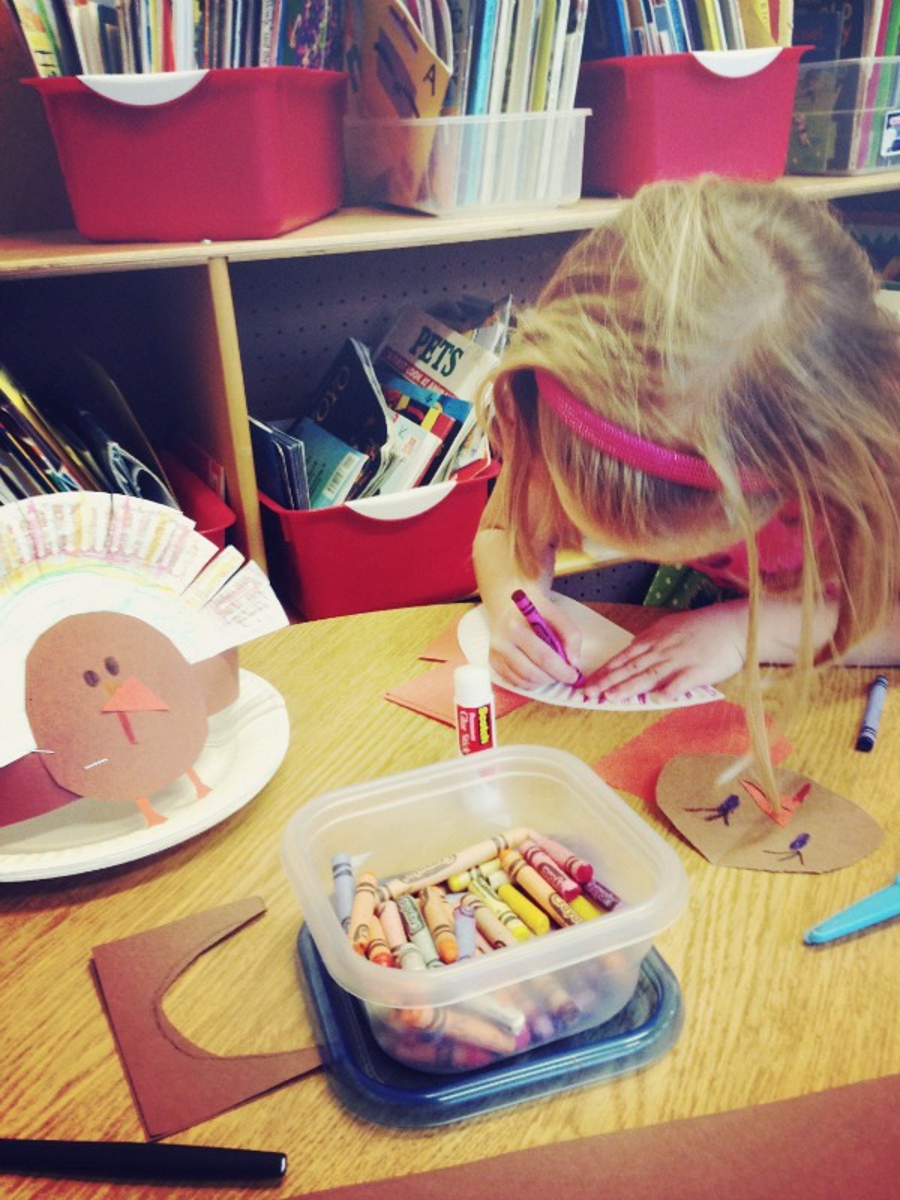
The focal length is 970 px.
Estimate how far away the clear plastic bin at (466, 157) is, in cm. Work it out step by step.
Edge pixels: (344, 169), (583, 161)
Real size ≈ 34.3 cm
Size in pixels = √((583 − 344)² + (169 − 161)²) = 239 px
Depth = focal length × real size ÷ size in pixels = 970 × 34.3 ÷ 239 = 139.2 cm
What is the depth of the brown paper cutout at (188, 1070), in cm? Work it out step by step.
Edge pixels: (165, 923), (235, 1109)
Real size ≈ 11.4 cm
Size in pixels = √((235 − 165)² + (1109 − 923)²) = 199 px
Depth = focal length × real size ÷ size in pixels = 970 × 11.4 ÷ 199 = 55.6 cm
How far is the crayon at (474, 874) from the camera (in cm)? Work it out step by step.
Edge pixels: (449, 889), (500, 865)
Real size ≈ 3.7 cm
Size in pixels = √((500 − 449)² + (889 − 865)²) = 56 px
Depth = focal length × real size ÷ size in pixels = 970 × 3.7 ÷ 56 = 64.1 cm
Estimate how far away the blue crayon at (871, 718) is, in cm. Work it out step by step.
Edge pixels: (882, 675), (862, 753)
Real size ≈ 7.0 cm
Size in pixels = √((882 − 862)² + (753 − 675)²) = 81 px
Depth = focal length × real size ÷ size in pixels = 970 × 7.0 ÷ 81 = 83.8 cm
